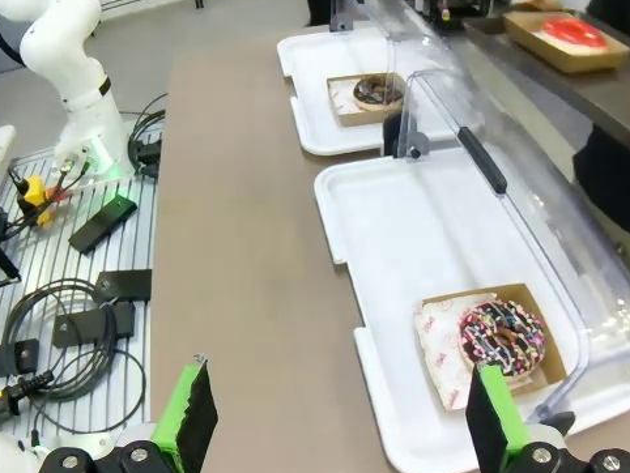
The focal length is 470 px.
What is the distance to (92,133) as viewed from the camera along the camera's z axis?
3.101ft

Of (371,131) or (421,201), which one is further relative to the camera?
(371,131)

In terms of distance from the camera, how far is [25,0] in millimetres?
694

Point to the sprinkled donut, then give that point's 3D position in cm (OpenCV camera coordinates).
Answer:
(501, 336), at (19.6, 10.4, 46.5)

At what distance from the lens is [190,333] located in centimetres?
55.0

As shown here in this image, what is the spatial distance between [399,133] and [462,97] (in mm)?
167

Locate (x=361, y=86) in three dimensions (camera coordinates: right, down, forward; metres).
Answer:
(0.085, -0.276, 0.843)

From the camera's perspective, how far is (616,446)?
40.2cm

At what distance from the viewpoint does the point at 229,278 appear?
0.602m

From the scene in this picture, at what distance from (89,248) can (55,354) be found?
0.233 m

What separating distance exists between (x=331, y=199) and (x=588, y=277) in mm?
393

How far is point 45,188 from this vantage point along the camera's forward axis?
0.952 meters

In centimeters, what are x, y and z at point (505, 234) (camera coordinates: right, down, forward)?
(25.8, -0.4, 60.9)

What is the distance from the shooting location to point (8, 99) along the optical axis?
302.4 cm

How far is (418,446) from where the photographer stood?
1.405 ft

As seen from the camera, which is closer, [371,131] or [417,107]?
[417,107]

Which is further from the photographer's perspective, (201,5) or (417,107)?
(201,5)

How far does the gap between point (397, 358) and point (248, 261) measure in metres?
0.236
